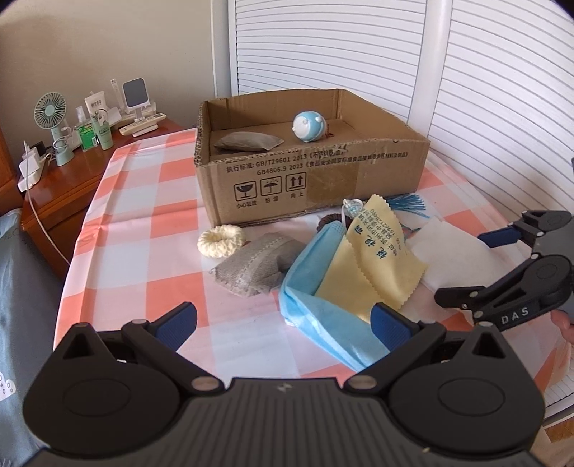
camera depth of the blue face mask at (316, 313) (inches): 5.9
camera depth of the wooden nightstand at (68, 187) (inches): 17.4
camera depth of the cream scrunchie at (221, 240) (inches): 9.6
camera depth of the yellow cloth at (373, 259) (inches): 8.4
camera depth of the blue-white ball toy at (309, 126) (inches): 13.7
camera depth of the cardboard box at (323, 194) (inches): 10.6
depth order the surface at (415, 253) vs the grey pouch at (248, 143) - farther: grey pouch at (248, 143)
measured depth of the surface at (260, 49) (inches): 28.3
